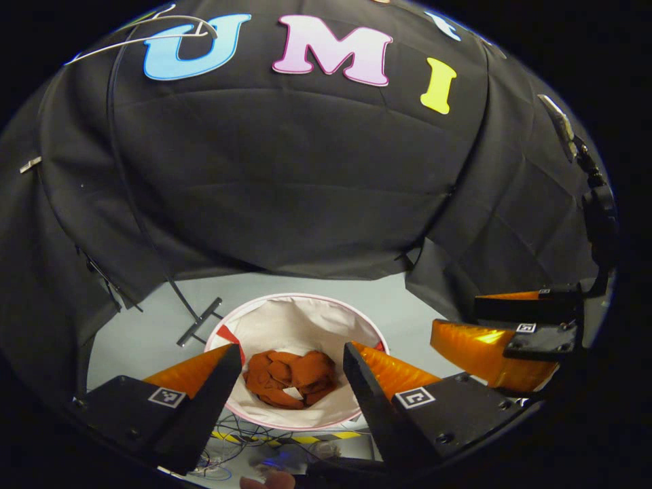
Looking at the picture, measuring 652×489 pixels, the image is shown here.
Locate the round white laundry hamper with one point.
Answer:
[301, 316]

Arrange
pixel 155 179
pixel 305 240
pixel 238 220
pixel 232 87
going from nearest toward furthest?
1. pixel 232 87
2. pixel 155 179
3. pixel 238 220
4. pixel 305 240

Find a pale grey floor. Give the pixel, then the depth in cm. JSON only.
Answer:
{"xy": [145, 339], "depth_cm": 61.0}

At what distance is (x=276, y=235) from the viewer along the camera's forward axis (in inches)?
28.28

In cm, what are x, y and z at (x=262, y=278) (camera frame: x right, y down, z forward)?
(-26.9, 16.5, 89.1)

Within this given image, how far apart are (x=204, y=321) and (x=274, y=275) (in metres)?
0.38

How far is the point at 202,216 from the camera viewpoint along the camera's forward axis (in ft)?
1.92

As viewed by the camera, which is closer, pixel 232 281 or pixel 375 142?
pixel 375 142

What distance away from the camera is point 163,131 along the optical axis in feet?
1.19

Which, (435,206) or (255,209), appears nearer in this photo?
(255,209)

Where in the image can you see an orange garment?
(288,378)

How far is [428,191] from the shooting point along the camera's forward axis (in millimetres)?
748

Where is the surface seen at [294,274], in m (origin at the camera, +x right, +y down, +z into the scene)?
(-0.131, 0.142, 0.897)

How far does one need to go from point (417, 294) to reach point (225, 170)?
0.95 m

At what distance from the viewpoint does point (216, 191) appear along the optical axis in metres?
0.54

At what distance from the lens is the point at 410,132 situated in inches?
21.74

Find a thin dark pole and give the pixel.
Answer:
(173, 284)

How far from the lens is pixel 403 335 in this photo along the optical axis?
779 mm

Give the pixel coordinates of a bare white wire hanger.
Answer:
(174, 37)

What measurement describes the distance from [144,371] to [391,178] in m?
1.29

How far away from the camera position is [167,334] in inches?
26.18

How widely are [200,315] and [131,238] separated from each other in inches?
17.76
